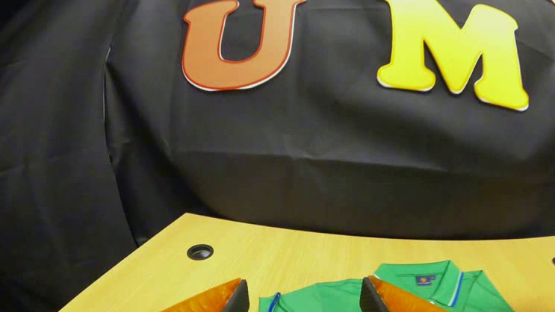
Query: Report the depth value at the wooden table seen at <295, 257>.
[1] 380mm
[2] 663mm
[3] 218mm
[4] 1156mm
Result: [1] 380mm
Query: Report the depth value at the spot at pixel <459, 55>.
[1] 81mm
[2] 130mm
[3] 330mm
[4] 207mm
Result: [3] 330mm
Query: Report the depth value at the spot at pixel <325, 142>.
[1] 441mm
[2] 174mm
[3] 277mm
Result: [1] 441mm
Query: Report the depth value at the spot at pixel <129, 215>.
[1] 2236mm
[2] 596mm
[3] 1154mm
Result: [2] 596mm
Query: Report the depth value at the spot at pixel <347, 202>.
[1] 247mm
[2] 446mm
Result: [2] 446mm
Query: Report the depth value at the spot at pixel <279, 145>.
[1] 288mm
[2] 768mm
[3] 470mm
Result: [3] 470mm
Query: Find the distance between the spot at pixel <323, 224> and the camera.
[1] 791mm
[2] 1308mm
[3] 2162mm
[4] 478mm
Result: [4] 478mm
